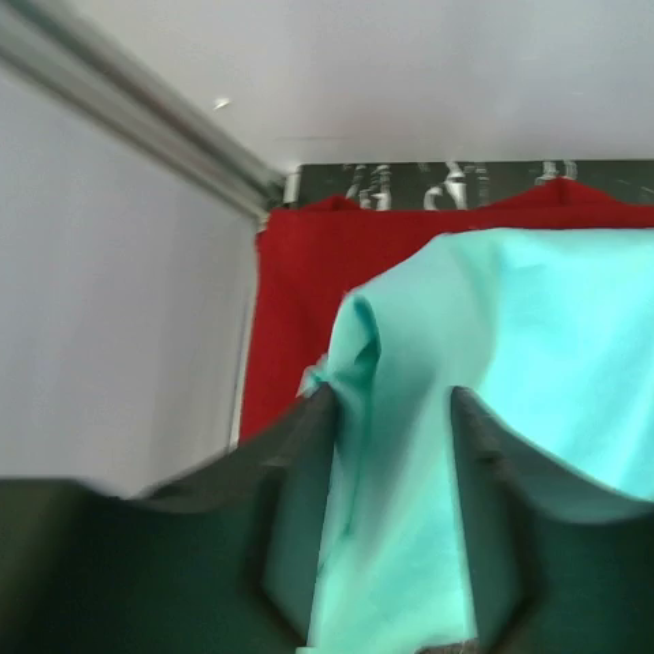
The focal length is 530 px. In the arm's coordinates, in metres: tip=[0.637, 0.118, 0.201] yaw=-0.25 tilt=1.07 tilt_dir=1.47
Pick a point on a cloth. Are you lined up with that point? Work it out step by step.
Cloth: at (320, 251)
Spot straight below the gripper: (400, 402)
Gap right in the image ≈ -0.091 m
Gap up in the image ≈ 0.102 m
Image right, in the arm's axes = (cos(yaw), sin(yaw)) = (cos(-0.25), sin(-0.25)) = (0.969, -0.247)
Image up, in the arm's axes = (-sin(yaw), cos(yaw)) = (0.247, 0.969)
Move = gap right · image right + gap up · image up = -0.091 · (0.969, -0.247) + 0.102 · (0.247, 0.969) = (-0.063, 0.121) m
Target = tip + move = (0.637, 0.118) + (-0.063, 0.121) = (0.574, 0.239) m
Distance to move = √((-0.063)² + 0.121²) = 0.136 m
Lined up (within 0.02 m)? 0.136 ≥ 0.02, so no
